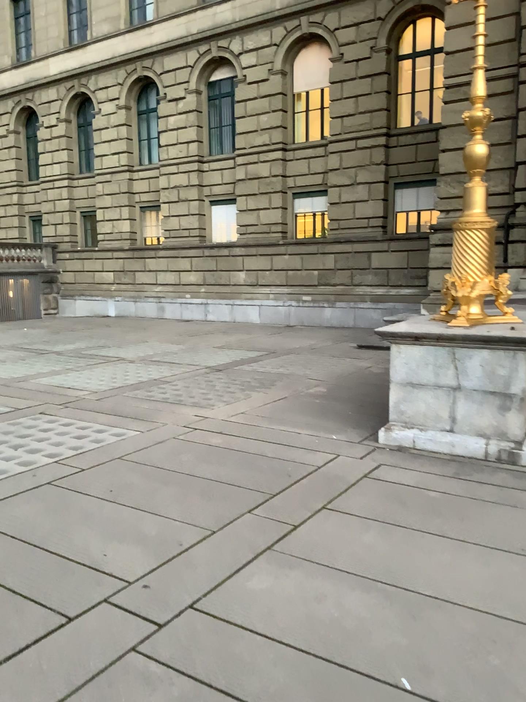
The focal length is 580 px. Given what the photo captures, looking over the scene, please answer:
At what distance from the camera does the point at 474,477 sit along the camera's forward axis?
15.3 ft

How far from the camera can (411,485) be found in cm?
452

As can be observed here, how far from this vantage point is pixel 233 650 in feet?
8.46

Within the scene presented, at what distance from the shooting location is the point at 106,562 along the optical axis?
133 inches

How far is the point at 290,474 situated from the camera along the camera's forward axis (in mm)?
4785

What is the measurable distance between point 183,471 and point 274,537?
1392 mm

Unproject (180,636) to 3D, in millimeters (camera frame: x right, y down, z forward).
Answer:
(-373, 1348, 2680)

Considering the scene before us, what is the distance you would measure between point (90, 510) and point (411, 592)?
2251 mm

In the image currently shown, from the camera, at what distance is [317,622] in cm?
278

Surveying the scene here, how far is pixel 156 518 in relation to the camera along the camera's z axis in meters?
3.96

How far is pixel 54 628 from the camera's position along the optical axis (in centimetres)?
273

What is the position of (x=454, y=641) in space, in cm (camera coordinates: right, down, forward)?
(87, 135, 263)

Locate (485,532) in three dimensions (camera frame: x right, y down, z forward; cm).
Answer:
(143, 121, 372)

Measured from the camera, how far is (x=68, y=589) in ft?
10.1

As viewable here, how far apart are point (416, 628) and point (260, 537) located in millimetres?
1206
